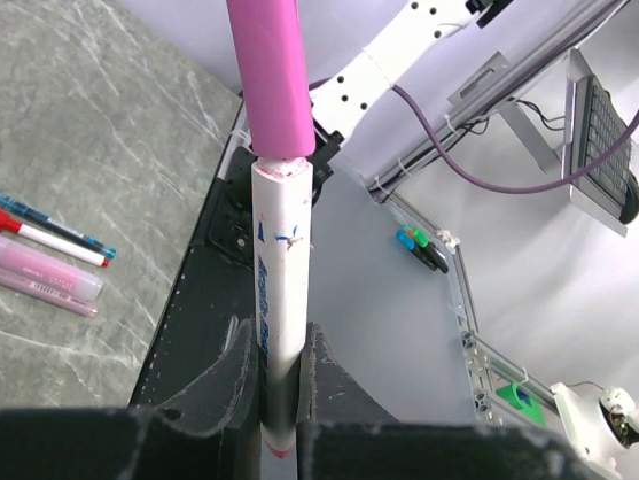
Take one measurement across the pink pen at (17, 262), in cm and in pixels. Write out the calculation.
Physical size ~ 2.2 cm
Opposite edges: (13, 274), (23, 246)
Size in the image = sqrt((23 - 13)**2 + (274 - 246)**2) = 30 px
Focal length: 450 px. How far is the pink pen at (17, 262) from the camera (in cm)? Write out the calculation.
Depth = focal length * physical size / size in the image = 450 * 2.2 / 30 = 33.0 cm
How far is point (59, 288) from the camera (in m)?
0.347
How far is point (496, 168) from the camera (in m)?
0.924
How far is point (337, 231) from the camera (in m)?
0.692
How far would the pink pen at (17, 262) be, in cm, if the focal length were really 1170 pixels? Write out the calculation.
Depth = focal length * physical size / size in the image = 1170 * 2.2 / 30 = 85.8 cm
